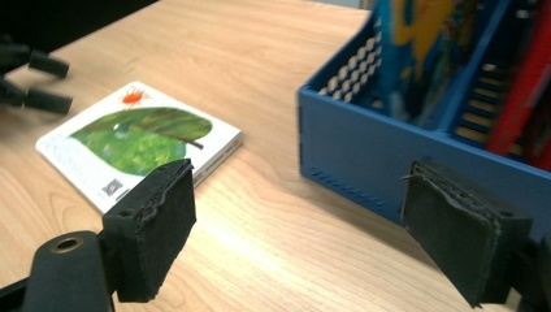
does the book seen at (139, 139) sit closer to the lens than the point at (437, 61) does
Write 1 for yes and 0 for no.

0

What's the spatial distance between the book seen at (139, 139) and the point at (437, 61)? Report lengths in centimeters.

27.8 centimeters

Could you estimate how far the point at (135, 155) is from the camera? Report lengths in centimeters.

25.9 centimeters

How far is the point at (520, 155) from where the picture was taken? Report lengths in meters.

0.244 meters

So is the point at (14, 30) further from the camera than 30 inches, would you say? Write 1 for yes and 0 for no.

1

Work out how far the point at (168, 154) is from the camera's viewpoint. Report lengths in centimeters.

25.3 centimeters

